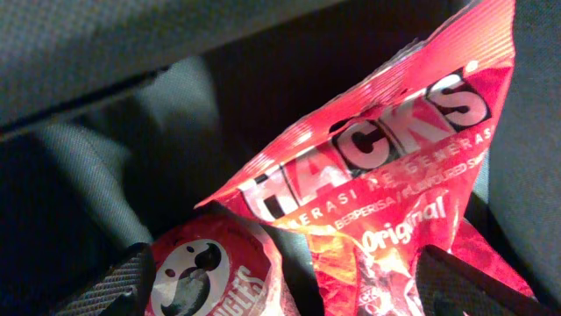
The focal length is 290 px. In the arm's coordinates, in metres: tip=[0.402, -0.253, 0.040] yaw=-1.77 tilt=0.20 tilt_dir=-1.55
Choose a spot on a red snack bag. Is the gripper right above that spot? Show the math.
Red snack bag: pixel (359, 181)
Going straight down, the gripper lands at: (262, 193)
Offset right in the image ~ 0.028 m
Offset up in the image ~ 0.025 m
Image right, in the arm's axes = (cos(yaw), sin(yaw)) = (cos(-1.77), sin(-1.77)) = (-0.198, -0.980)
Image up, in the arm's axes = (-sin(yaw), cos(yaw)) = (0.980, -0.198)
Move = offset right * image right + offset up * image up = 0.028 * (-0.198, -0.980) + 0.025 * (0.980, -0.198) = (0.019, -0.032) m
Goal = tip + move = (0.402, -0.253) + (0.019, -0.032) = (0.421, -0.285) m
Length of the move = sqrt(0.019**2 + (-0.032)**2) = 0.037 m
Lined up (within 0.02 m)? 0.037 >= 0.02, so no
